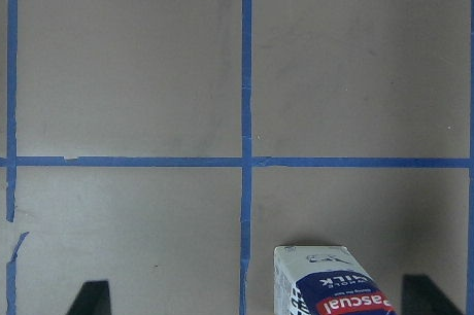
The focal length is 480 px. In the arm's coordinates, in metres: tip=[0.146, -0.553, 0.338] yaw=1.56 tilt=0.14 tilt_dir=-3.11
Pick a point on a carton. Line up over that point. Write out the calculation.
Carton: at (339, 306)
Going straight down, the gripper lands at: (232, 184)
Error right in the picture ≈ 0.071 m
Error up in the picture ≈ -0.069 m
Picture right, in the arm's axes = (cos(yaw), sin(yaw)) = (cos(1.56), sin(1.56)) = (0.011, 1.000)
Picture up, in the arm's axes = (-sin(yaw), cos(yaw)) = (-1.000, 0.011)
Move = error right * picture right + error up * picture up = 0.071 * (0.011, 1.000) + (-0.069) * (-1.000, 0.011) = (0.070, 0.070) m
Goal = tip + move = (0.146, -0.553) + (0.070, 0.070) = (0.216, -0.483) m
Distance to move = sqrt(0.070^2 + 0.070^2) = 0.099 m
Lined up before moving (within 0.02 m)? 0.099 >= 0.02, so no
